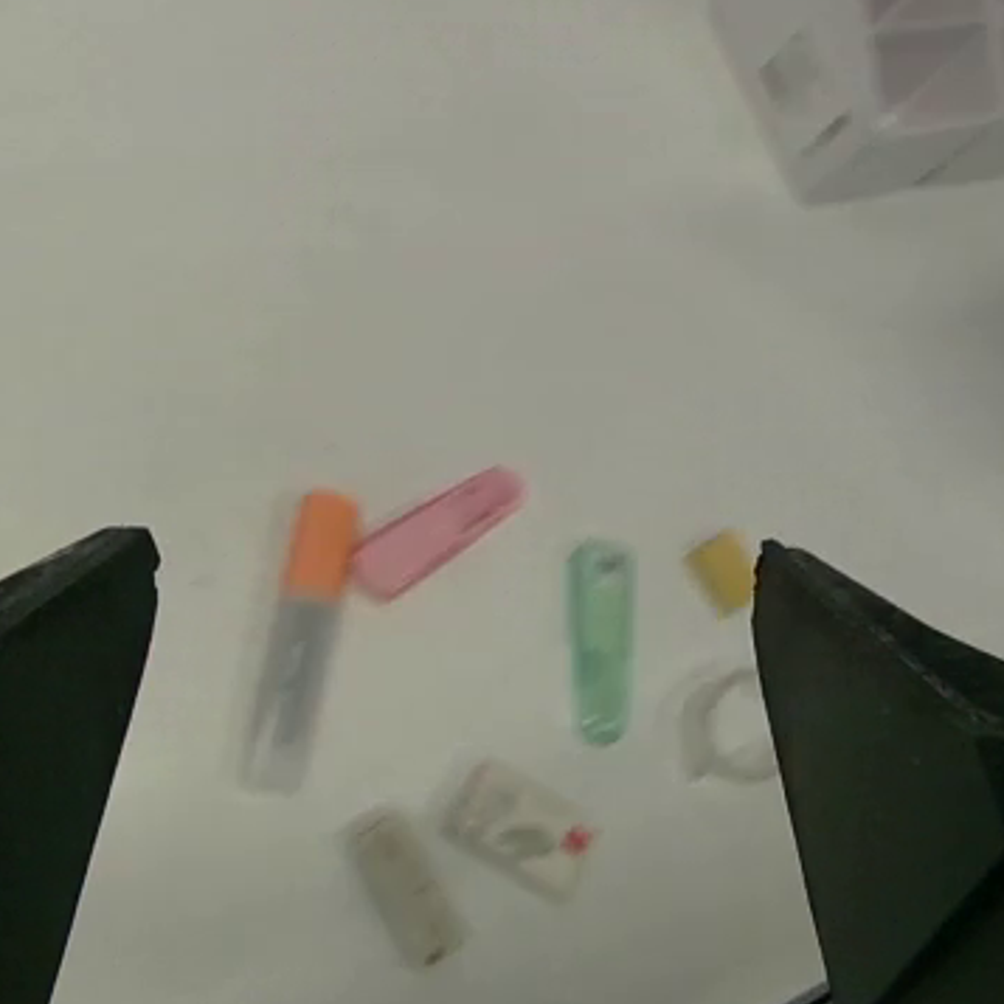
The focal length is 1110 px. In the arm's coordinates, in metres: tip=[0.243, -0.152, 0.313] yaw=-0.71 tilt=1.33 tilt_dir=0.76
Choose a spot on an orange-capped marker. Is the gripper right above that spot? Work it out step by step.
Orange-capped marker: at (302, 639)
Going straight down, the gripper lands at: (193, 798)
Offset right in the picture ≈ 0.035 m
Offset up in the picture ≈ 0.062 m
Picture right, in the arm's axes = (cos(yaw), sin(yaw)) = (cos(-0.71), sin(-0.71)) = (0.758, -0.652)
Picture up, in the arm's axes = (-sin(yaw), cos(yaw)) = (0.652, 0.758)
Move = offset right × picture right + offset up × picture up = 0.035 × (0.758, -0.652) + 0.062 × (0.652, 0.758) = (0.067, 0.024) m
Target = tip + move = (0.243, -0.152) + (0.067, 0.024) = (0.310, -0.128) m
Length of the move = √(0.067² + 0.024²) = 0.071 m
Lined up (within 0.02 m)? 0.071 ≥ 0.02, so no
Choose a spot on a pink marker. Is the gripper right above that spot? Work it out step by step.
Pink marker: at (395, 555)
Going straight down, the gripper lands at: (193, 798)
Offset right in the picture ≈ 0.068 m
Offset up in the picture ≈ 0.096 m
Picture right, in the arm's axes = (cos(yaw), sin(yaw)) = (cos(-0.71), sin(-0.71)) = (0.758, -0.652)
Picture up, in the arm's axes = (-sin(yaw), cos(yaw)) = (0.652, 0.758)
Move = offset right × picture right + offset up × picture up = 0.068 × (0.758, -0.652) + 0.096 × (0.652, 0.758) = (0.114, 0.028) m
Target = tip + move = (0.243, -0.152) + (0.114, 0.028) = (0.357, -0.124) m
Length of the move = √(0.114² + 0.028²) = 0.117 m
Lined up (within 0.02 m)? 0.117 ≥ 0.02, so no
